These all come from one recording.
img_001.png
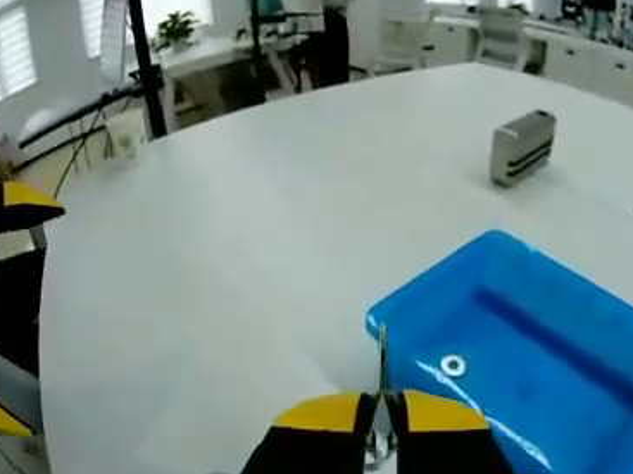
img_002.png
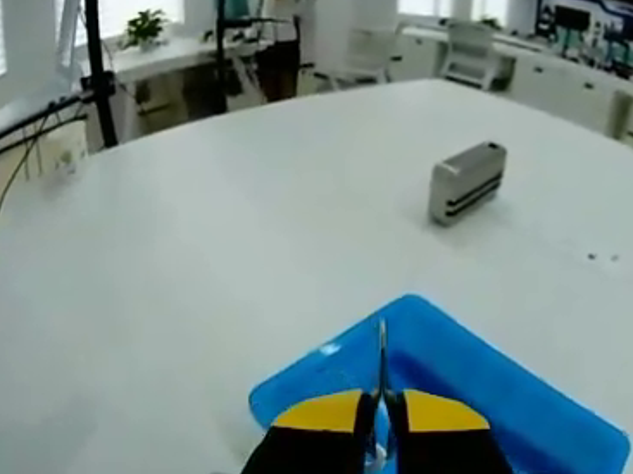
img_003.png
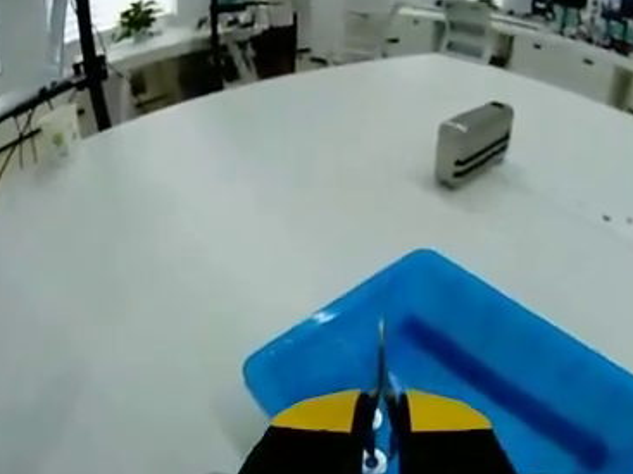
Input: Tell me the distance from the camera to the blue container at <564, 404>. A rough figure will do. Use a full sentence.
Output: The scene depth at the blue container at <564, 404> is 143 millimetres.
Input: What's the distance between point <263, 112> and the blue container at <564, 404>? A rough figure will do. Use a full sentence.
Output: The segment joining point <263, 112> and the blue container at <564, 404> has a length of 540 millimetres.
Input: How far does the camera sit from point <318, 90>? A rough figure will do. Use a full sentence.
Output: The picture puts point <318, 90> at a depth of 634 millimetres.
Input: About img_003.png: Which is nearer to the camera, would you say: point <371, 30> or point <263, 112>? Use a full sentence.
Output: For point <371, 30> versus point <263, 112>, closer to the camera is point <263, 112>.
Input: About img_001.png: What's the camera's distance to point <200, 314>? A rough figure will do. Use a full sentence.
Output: The scene depth at point <200, 314> is 277 millimetres.
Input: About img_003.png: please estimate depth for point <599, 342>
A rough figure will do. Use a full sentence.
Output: From where the picture was taken, point <599, 342> is about 185 millimetres away.
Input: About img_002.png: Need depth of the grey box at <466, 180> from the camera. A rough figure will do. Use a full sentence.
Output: The camera is separated from the grey box at <466, 180> by 344 millimetres.
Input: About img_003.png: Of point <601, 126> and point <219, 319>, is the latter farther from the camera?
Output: no
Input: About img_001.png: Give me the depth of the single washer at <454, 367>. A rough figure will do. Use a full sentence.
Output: The picture puts the single washer at <454, 367> at a depth of 208 millimetres.
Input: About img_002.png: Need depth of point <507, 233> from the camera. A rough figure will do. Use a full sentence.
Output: The camera's distance to point <507, 233> comes out to 353 millimetres.
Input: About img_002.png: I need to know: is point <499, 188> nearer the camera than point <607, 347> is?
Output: no
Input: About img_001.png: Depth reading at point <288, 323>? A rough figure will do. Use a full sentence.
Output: In camera coordinates, point <288, 323> has a depth of 262 millimetres.
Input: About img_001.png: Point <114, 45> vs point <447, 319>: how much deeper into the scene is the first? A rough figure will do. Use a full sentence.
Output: The extra depth of point <114, 45> over point <447, 319> is 341 millimetres.
